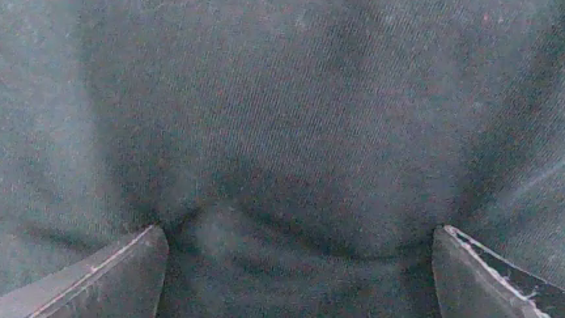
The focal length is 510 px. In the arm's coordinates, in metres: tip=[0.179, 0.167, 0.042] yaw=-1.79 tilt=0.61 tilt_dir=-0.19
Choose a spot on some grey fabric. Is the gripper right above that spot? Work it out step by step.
Grey fabric: at (300, 53)
Spot straight below the gripper: (296, 238)
Gap right in the picture ≈ 0.000 m
Gap up in the picture ≈ 0.053 m
Picture right, in the arm's axes = (cos(yaw), sin(yaw)) = (cos(-1.79), sin(-1.79)) = (-0.217, -0.976)
Picture up, in the arm's axes = (-sin(yaw), cos(yaw)) = (0.976, -0.217)
Move = gap right × picture right + gap up × picture up = 0.000 × (-0.217, -0.976) + 0.053 × (0.976, -0.217) = (0.052, -0.012) m
New position = tip + move = (0.179, 0.167) + (0.052, -0.012) = (0.231, 0.155) m
Distance to move = √(0.052² + (-0.012)²) = 0.053 m
Lined up (within 0.02 m)? 0.053 ≥ 0.02, so no
